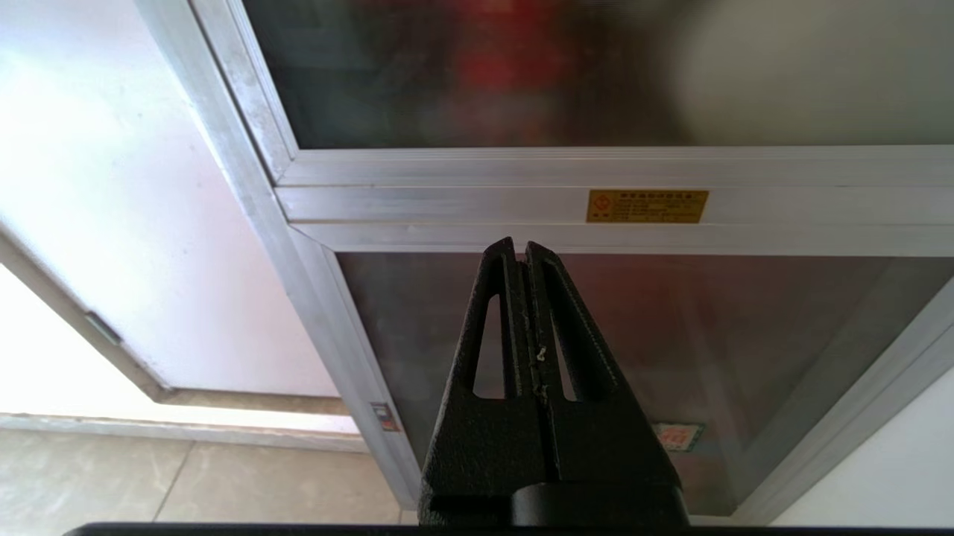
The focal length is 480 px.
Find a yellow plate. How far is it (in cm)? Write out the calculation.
Position in the image: (646, 205)
Edge pixels: (588, 206), (704, 207)
Apparent size = √((704 − 588)² + (207 − 206)²) = 116 px
Actual size ≈ 8.9 cm
Distance = focal length × actual size ÷ apparent size = 480 × 8.9 ÷ 116 = 36.8 cm
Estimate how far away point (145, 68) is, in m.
0.591
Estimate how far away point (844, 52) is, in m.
0.295
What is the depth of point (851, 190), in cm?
35.3
